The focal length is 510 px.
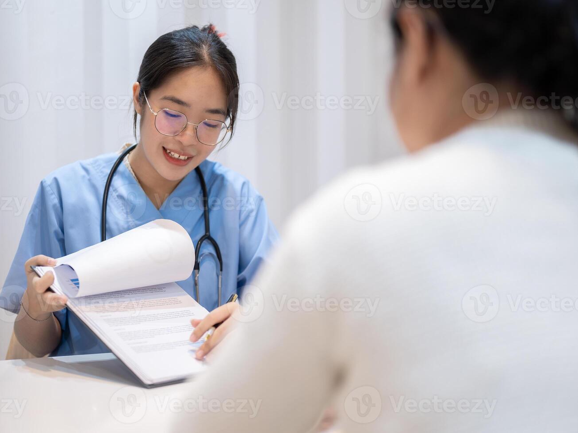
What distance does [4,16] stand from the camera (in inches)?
59.1

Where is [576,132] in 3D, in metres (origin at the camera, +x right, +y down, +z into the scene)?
(0.24, -0.07, 0.43)

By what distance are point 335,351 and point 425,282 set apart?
0.27ft

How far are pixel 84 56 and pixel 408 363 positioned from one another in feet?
5.10

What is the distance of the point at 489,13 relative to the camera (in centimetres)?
37

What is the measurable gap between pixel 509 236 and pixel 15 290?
1093 millimetres

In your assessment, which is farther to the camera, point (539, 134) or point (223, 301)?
point (223, 301)

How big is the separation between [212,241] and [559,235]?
96cm

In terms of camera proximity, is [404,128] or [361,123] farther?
[361,123]

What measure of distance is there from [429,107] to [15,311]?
3.43 ft

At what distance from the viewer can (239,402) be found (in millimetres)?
390

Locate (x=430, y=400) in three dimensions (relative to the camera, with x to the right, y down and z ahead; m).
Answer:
(0.09, 0.12, 0.34)

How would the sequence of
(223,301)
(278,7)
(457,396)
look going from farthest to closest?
(278,7)
(223,301)
(457,396)

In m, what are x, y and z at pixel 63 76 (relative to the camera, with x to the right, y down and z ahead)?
(-0.70, -0.44, 1.56)

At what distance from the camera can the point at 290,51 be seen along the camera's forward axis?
6.07 ft

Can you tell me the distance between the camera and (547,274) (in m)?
0.36

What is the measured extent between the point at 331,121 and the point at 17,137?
107cm

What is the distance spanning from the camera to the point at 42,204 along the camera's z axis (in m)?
1.20

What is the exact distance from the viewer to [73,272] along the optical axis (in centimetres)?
95

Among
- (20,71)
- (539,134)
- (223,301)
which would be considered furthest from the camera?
(20,71)

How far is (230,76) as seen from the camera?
4.20 ft

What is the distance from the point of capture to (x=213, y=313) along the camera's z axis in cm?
87
